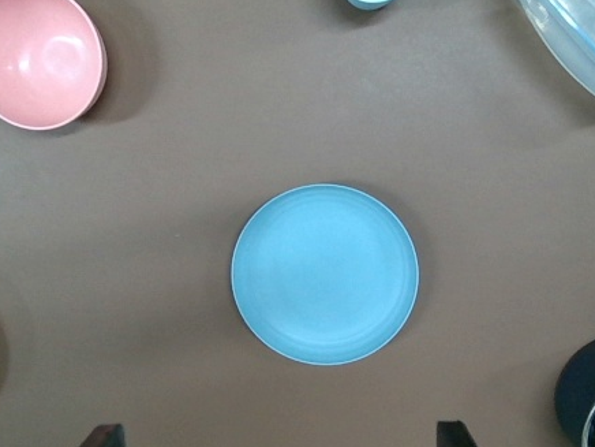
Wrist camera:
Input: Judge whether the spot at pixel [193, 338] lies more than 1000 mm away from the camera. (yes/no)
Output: No.
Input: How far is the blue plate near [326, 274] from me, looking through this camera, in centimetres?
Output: 58.0
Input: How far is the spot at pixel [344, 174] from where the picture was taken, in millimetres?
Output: 563
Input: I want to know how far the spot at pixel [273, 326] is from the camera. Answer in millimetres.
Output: 589
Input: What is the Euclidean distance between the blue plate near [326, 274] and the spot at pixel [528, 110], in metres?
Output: 0.272
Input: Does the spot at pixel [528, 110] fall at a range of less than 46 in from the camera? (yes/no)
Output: Yes.
